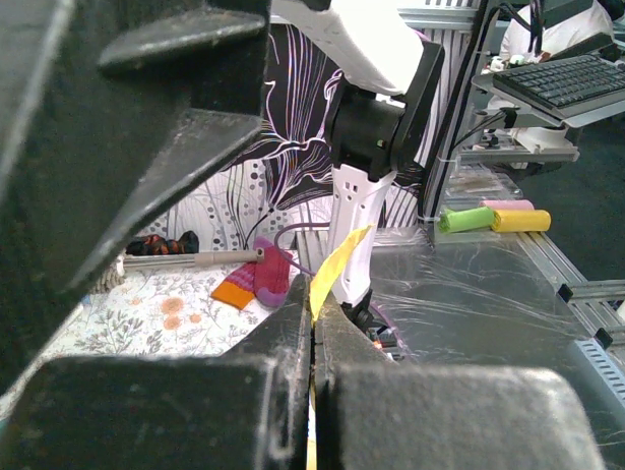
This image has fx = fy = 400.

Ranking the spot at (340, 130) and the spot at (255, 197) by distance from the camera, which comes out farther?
the spot at (255, 197)

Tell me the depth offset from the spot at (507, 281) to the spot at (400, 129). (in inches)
-16.5 inches

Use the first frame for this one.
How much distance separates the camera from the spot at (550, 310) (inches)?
29.5 inches

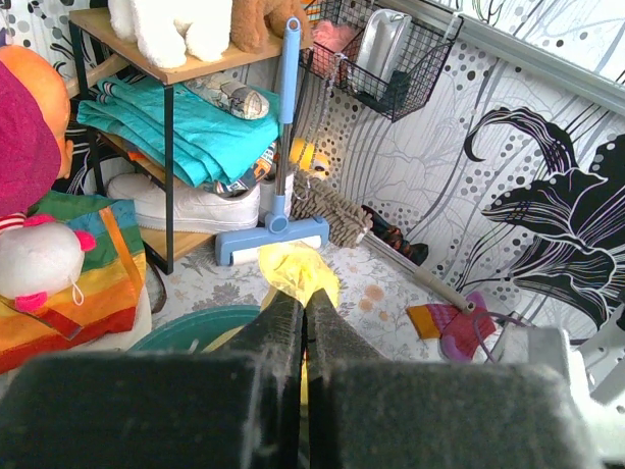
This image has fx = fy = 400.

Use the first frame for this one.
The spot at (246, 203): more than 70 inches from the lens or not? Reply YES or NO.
NO

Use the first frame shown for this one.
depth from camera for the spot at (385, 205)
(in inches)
35.1 inches

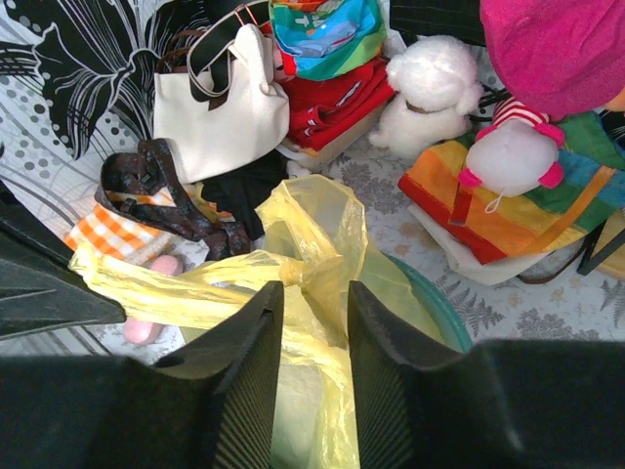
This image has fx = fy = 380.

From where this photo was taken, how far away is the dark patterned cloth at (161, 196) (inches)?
27.5 inches

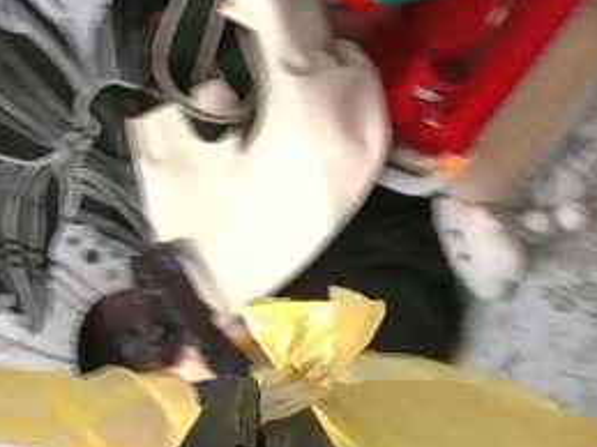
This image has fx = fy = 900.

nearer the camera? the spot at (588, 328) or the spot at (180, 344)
the spot at (588, 328)

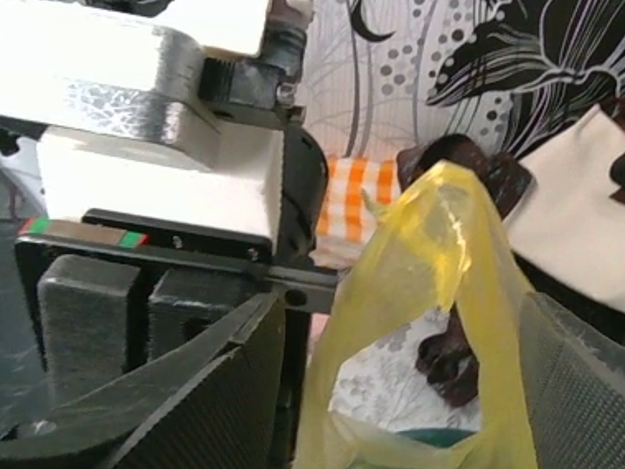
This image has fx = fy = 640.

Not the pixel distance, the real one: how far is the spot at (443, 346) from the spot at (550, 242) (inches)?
7.0 inches

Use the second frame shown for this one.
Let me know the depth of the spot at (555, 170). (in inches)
27.0 inches

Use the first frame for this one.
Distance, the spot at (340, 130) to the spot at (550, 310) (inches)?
23.7 inches

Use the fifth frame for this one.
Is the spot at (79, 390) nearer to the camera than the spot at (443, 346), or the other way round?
the spot at (79, 390)

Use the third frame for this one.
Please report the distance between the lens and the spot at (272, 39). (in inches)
25.1 inches

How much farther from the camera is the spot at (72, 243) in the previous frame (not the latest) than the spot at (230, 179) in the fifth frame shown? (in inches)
25.9 inches

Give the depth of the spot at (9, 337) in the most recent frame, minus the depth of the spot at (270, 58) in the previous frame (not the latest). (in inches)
5.5 inches

